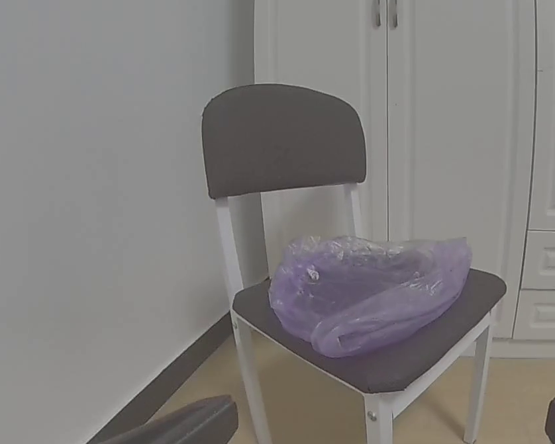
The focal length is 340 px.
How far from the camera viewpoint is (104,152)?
0.83 m

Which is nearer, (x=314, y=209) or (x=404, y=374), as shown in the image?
(x=404, y=374)

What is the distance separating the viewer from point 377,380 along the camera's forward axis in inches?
13.59

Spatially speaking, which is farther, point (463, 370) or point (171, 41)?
point (171, 41)

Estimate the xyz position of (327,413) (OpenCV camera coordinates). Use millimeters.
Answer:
(109, 508, 833)

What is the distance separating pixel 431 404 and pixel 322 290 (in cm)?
55.7

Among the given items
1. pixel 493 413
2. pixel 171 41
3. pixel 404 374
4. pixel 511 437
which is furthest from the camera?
pixel 171 41

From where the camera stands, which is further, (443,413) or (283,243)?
(283,243)

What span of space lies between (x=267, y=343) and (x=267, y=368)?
0.15 metres

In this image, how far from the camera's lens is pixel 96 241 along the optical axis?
2.676 feet

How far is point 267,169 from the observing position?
0.65 metres

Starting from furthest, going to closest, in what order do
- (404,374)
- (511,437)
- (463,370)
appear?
(463,370) → (511,437) → (404,374)

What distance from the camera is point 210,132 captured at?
592mm

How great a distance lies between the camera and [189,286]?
1122 mm

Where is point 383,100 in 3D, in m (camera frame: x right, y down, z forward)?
(0.271, -0.330, 0.863)

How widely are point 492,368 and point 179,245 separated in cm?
104.3

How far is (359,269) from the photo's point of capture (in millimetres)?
568

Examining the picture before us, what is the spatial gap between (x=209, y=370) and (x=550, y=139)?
4.063 ft

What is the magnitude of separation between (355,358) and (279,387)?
0.69 m

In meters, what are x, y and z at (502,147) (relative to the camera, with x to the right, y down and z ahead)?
(0.571, -0.204, 0.751)

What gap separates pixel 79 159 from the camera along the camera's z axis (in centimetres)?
77.1

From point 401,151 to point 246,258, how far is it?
74.1cm

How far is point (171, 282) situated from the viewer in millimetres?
1050
